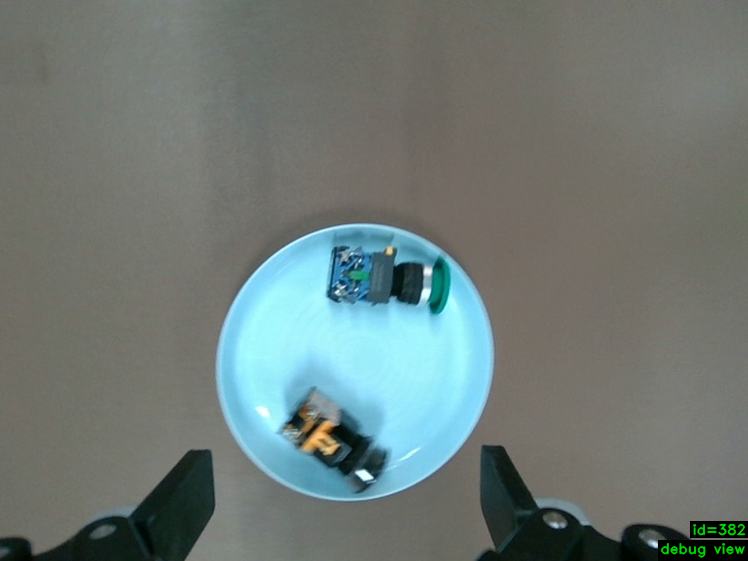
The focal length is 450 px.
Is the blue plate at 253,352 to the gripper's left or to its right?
Left
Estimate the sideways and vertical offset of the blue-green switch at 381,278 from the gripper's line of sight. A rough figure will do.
Right: 13 millimetres / up: 56 millimetres
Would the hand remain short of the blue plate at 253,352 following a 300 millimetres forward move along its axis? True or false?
False
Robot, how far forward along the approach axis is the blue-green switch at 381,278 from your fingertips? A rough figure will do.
125 millimetres
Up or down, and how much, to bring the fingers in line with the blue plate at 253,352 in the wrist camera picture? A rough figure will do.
Up: 7 millimetres
